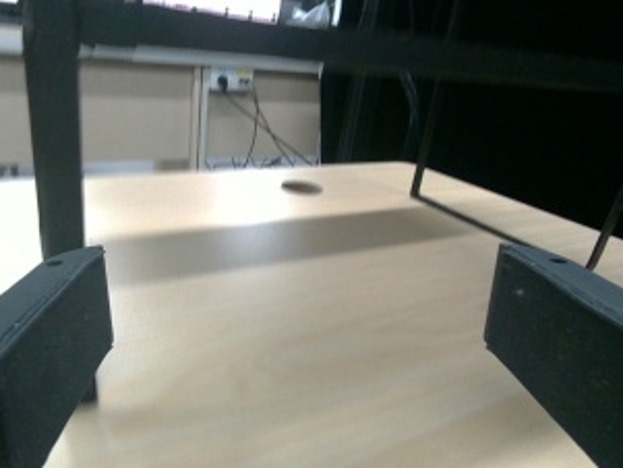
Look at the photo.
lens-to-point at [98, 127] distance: 1.2 meters
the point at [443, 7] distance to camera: 1.2 meters
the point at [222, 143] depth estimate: 1.5 meters
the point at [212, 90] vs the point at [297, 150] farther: the point at [297, 150]
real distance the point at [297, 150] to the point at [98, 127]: 0.7 meters
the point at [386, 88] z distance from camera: 1.3 meters
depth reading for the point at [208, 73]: 1.3 meters
